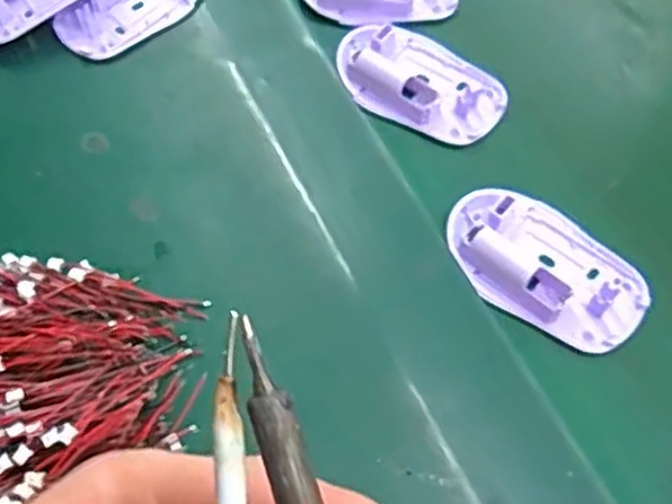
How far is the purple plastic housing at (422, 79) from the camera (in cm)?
45.6
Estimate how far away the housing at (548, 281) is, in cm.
39.1
